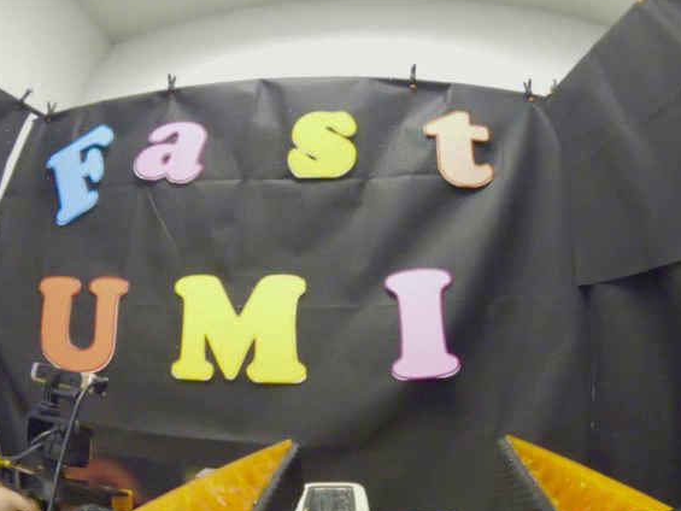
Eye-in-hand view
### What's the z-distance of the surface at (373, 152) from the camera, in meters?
1.067 m.

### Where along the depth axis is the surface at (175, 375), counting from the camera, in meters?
0.877 m.

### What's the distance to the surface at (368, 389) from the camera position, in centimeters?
85.9 cm.

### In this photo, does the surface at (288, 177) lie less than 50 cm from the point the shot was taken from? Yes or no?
No.

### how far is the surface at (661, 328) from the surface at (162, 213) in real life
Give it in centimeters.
126.8 cm.

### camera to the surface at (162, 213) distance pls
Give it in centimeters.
101.9 cm.

